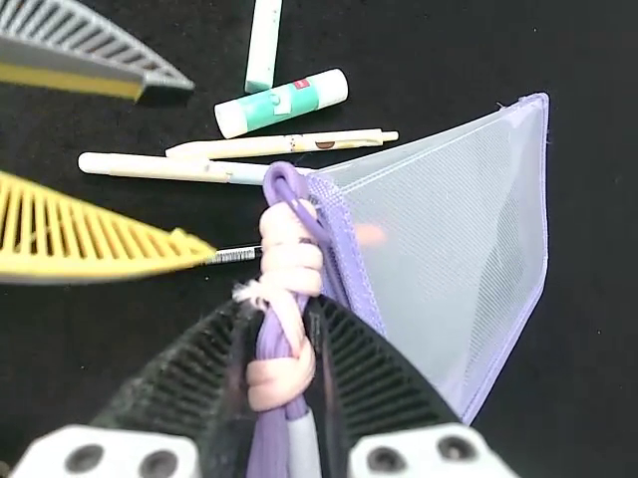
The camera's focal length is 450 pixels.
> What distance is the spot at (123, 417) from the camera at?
8.1 cm
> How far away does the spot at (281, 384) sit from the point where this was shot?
10.5 cm
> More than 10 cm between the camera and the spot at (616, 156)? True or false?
true
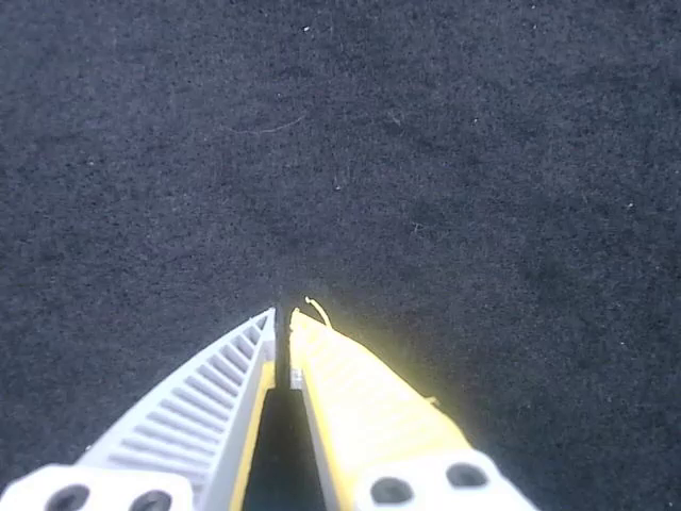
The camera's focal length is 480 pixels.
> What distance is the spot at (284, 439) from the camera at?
12.5 cm
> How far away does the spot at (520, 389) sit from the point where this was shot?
13.1 cm
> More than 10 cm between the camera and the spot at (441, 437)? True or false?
false
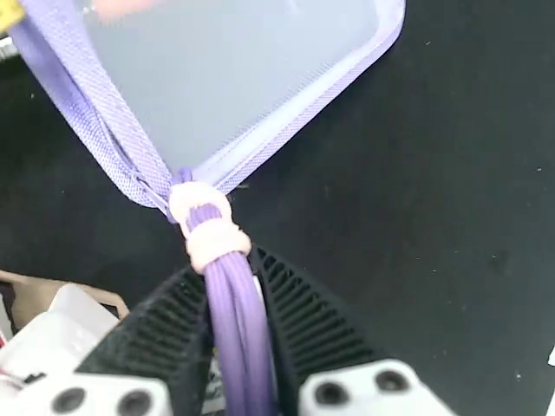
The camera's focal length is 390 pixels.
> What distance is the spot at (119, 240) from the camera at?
22.1 cm
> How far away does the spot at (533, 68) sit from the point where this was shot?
30.4 cm
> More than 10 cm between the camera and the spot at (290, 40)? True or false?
true
